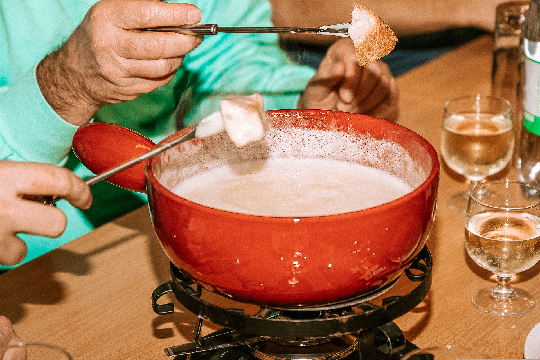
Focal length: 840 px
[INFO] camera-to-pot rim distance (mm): 552
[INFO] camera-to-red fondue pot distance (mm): 555
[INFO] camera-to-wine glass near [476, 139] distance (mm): 882
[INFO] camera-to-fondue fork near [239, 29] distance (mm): 675
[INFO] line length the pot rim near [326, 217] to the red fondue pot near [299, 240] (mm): 23
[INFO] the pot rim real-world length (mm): 205
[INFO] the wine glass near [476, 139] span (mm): 127
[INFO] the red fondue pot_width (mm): 185
